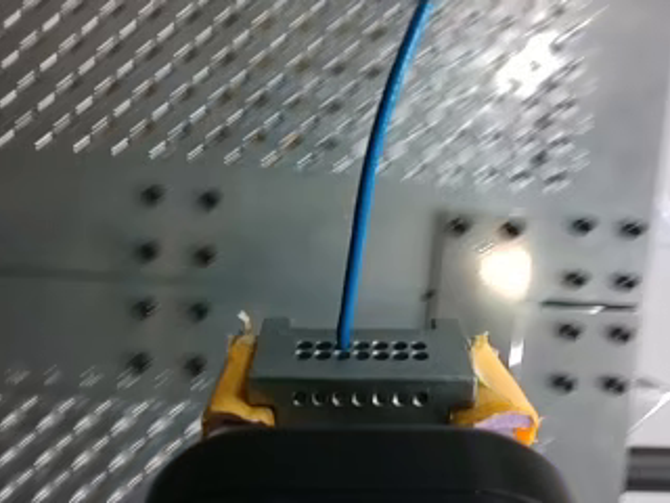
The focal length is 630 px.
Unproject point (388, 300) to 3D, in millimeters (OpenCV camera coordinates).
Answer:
(30, 28, 356)

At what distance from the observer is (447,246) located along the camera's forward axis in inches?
13.98

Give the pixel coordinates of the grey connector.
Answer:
[356, 367]

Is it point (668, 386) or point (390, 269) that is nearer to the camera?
point (390, 269)

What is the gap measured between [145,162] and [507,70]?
0.675 feet

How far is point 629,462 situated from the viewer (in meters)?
0.400

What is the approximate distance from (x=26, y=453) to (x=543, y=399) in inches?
11.53

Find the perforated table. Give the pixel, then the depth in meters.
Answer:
(32, 273), 0.348 meters

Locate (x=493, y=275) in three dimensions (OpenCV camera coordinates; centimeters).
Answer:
(9.0, 1.4, 35.6)

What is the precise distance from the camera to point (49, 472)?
35.2 cm

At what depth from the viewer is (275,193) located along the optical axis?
0.351m

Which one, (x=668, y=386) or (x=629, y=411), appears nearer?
(x=629, y=411)

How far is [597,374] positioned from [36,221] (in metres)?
0.326

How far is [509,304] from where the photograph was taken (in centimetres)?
35.7

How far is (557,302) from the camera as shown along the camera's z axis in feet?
1.181

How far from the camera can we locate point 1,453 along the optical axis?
351mm

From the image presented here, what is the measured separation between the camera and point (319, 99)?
349 mm

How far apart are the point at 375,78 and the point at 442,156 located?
57mm
